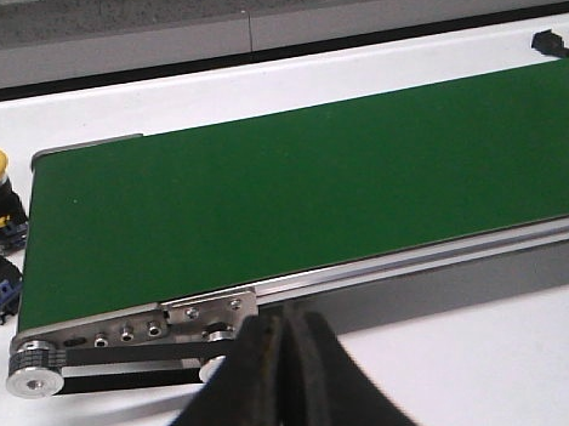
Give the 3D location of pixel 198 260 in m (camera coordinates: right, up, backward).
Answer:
(-0.050, -0.027, -0.344)

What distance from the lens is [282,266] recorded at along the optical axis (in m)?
0.338

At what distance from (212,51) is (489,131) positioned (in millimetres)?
306

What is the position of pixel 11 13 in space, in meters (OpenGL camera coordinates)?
(-0.243, 0.177, -0.534)

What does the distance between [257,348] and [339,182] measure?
288mm

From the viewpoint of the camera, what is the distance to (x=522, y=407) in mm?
346

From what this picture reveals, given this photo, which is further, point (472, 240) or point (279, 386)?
point (472, 240)

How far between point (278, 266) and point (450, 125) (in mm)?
170

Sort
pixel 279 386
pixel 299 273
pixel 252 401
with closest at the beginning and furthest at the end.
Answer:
1. pixel 252 401
2. pixel 279 386
3. pixel 299 273

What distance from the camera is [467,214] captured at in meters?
0.358

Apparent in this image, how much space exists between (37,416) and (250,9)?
1.316 ft

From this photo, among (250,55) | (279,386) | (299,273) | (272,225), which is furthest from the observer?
(250,55)

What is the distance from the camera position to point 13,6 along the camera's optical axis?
0.530 meters

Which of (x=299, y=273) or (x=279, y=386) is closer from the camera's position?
(x=279, y=386)

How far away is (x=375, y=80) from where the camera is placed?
57.7 centimetres

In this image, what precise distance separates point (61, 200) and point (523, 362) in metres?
0.307

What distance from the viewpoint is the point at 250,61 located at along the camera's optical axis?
61.8 cm

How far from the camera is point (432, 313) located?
0.394 meters

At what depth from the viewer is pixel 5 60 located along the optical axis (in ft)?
1.861

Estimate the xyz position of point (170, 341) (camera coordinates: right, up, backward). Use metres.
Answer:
(-0.065, -0.073, -0.337)

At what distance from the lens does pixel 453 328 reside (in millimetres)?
384

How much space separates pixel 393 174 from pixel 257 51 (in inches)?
11.14

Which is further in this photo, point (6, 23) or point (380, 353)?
point (6, 23)
